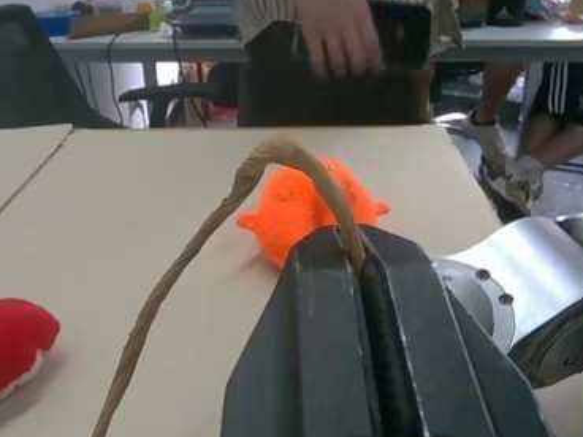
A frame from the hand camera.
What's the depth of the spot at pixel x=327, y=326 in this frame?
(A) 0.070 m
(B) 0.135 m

A

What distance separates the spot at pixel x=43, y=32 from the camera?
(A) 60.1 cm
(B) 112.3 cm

B

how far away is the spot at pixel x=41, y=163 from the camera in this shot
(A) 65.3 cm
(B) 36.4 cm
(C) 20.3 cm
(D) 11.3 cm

A

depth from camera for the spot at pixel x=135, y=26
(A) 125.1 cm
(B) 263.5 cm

A

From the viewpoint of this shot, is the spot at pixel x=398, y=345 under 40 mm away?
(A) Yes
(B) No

B

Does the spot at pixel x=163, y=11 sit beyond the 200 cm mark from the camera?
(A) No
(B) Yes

A

